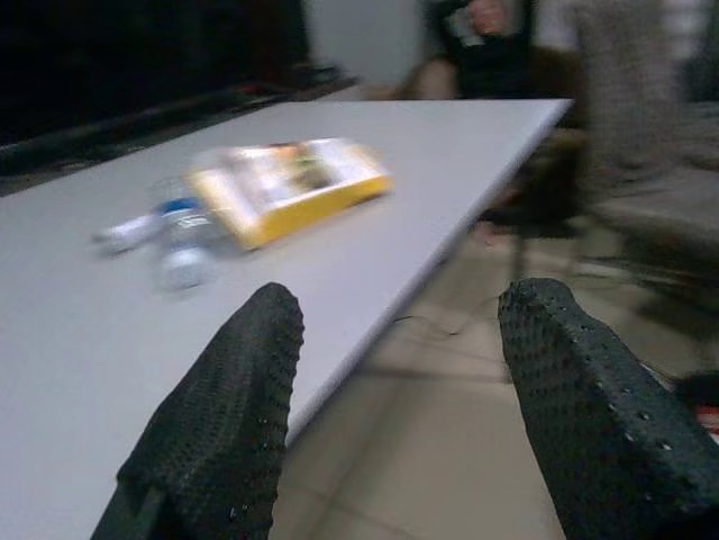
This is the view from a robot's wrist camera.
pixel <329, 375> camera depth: 276 millimetres
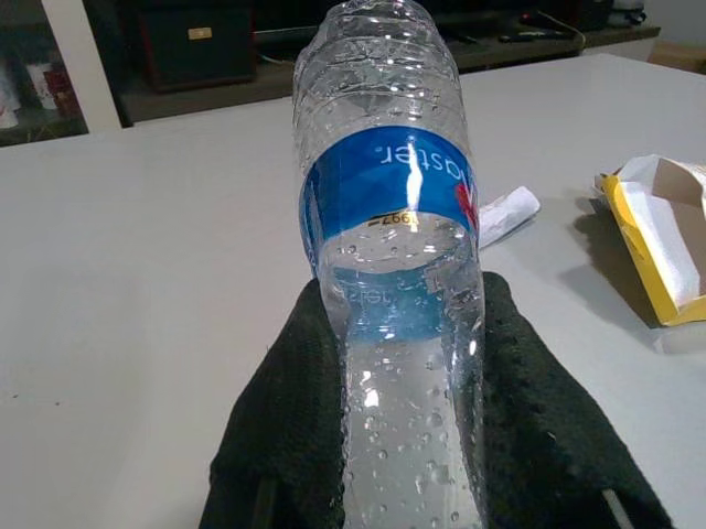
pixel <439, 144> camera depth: 97 millimetres
